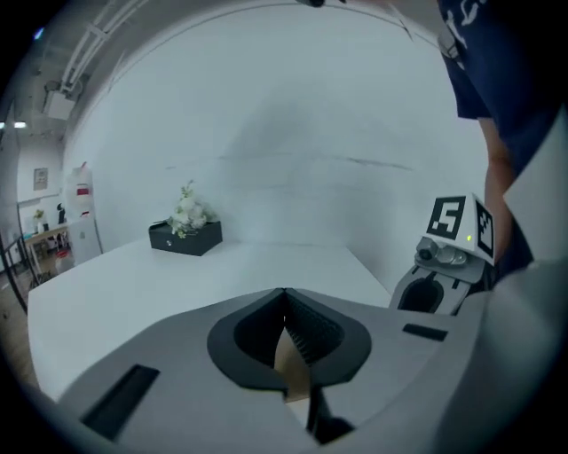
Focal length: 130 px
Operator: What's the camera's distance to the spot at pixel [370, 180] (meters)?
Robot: 0.397 meters
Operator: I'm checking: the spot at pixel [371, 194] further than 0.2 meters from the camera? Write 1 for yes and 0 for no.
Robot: 1
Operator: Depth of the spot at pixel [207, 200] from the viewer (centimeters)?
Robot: 46.9 centimeters
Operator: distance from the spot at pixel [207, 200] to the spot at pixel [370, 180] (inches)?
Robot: 23.4 inches
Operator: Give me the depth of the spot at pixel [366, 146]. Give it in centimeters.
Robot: 37.3 centimeters
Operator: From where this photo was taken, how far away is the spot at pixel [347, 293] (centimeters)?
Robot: 24.2 centimeters
